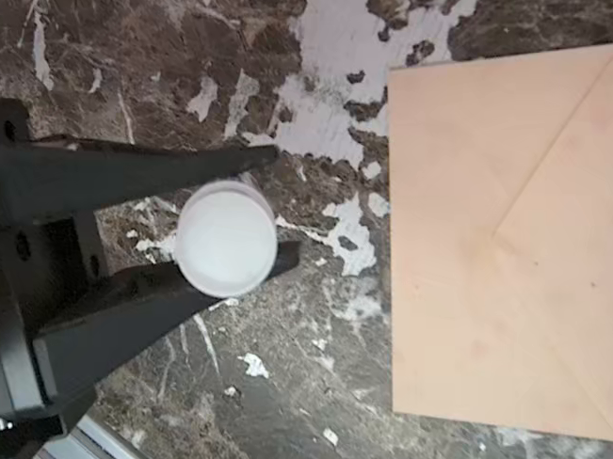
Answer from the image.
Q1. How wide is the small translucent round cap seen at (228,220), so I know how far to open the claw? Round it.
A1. 2 centimeters

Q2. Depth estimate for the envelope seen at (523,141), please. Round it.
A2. 29 centimeters

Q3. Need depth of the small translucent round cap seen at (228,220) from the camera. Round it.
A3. 14 centimeters

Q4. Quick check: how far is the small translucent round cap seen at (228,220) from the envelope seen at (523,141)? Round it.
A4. 20 centimeters

